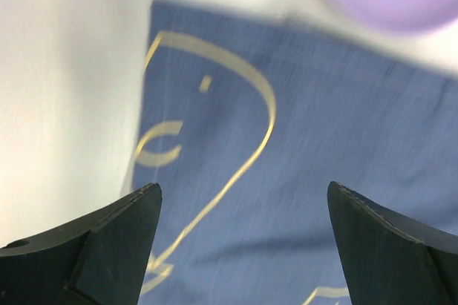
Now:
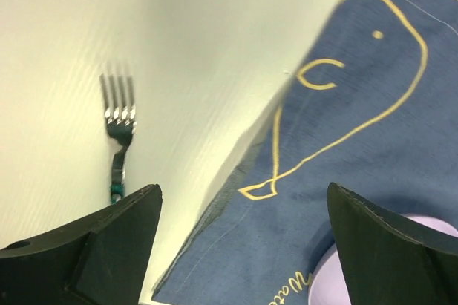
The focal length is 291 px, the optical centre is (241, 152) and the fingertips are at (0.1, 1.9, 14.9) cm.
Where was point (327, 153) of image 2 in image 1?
[210, 214]
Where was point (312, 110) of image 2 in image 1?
[165, 183]
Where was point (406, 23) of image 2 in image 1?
[229, 62]
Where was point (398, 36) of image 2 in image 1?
[227, 78]
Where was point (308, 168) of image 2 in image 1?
[197, 233]
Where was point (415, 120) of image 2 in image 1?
[291, 152]
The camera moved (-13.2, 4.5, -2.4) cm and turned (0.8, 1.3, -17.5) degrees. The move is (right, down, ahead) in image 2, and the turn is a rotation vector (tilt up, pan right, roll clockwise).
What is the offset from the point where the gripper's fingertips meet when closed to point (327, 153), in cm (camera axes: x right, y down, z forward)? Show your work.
In image 1: (210, 214)
Lens distortion: small
Corrected for the turn = (210, 214) rotated by (-0.8, -1.3, 17.5) degrees = (185, 205)
Parallax in x = 185 − 327 = -142 px
Pixels from centre = 185 − 241 = -56 px
Depth = (focal length × move right − pixels from centre × move ahead) ÷ parallax = (291 × (-13.2) − (-56) × (-2.4)) ÷ (-142) = (-3841.2 − 134.4) ÷ (-142) = -3975.6 ÷ (-142) = 28.0 cm
Right of the camera = (x − centre x) × depth ÷ focal length = (327 − 241) × 28.0 ÷ 291 = 8.3 cm
Down from the camera = (y − centre y) × depth ÷ focal length = (153 − 152) × 28.0 ÷ 291 = 0.1 cm
From the fingertips = (right, down, depth) − fingertips = (8.3, 0.1, 28.0) − (0.1, 1.9, 14.9) = (8.2, -1.8, 13.1) cm
Would closing now pinch that exact spot? no
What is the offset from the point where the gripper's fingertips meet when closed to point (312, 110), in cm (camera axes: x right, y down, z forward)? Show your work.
In image 1: (165, 183)
Lens distortion: small
Corrected for the turn = (165, 183) rotated by (-0.8, -1.3, 17.5) degrees = (151, 162)
Parallax in x = 151 − 312 = -161 px
Pixels from centre = 151 − 241 = -90 px
Depth = (focal length × move right − pixels from centre × move ahead) ÷ parallax = (291 × (-13.2) − (-90) × (-2.4)) ÷ (-161) = (-3841.2 − 216) ÷ (-161) = -4057.2 ÷ (-161) = 25.2 cm
Right of the camera = (x − centre x) × depth ÷ focal length = (312 − 241) × 25.2 ÷ 291 = 6.1 cm
Down from the camera = (y − centre y) × depth ÷ focal length = (110 − 152) × 25.2 ÷ 291 = -3.6 cm
From the fingertips = (right, down, depth) − fingertips = (6.1, -3.6, 25.2) − (0.1, 1.9, 14.9) = (6.0, -5.5, 10.3) cm
Would closing now pinch that exact spot? no
